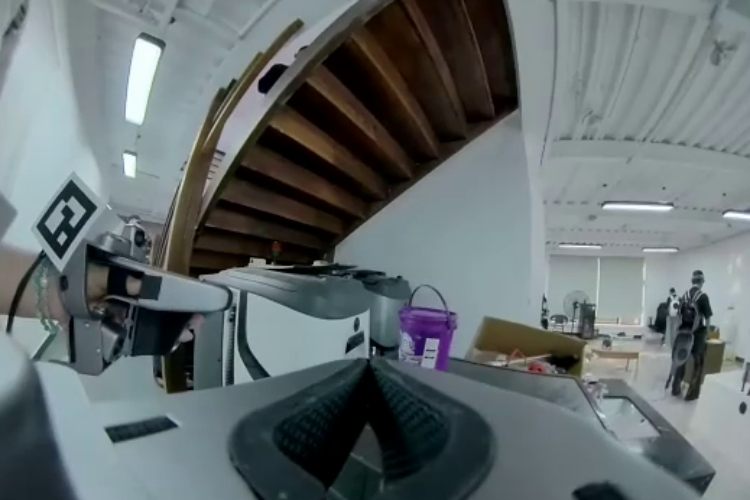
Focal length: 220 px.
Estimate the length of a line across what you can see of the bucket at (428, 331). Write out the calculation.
Physical size: about 15.2 cm
Edges: (398, 321), (454, 332)
Size in pixels = sqrt((454 - 398)^2 + (332 - 321)^2) = 57 px
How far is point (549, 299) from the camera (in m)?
4.47
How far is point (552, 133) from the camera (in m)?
1.36
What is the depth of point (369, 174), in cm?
161.8
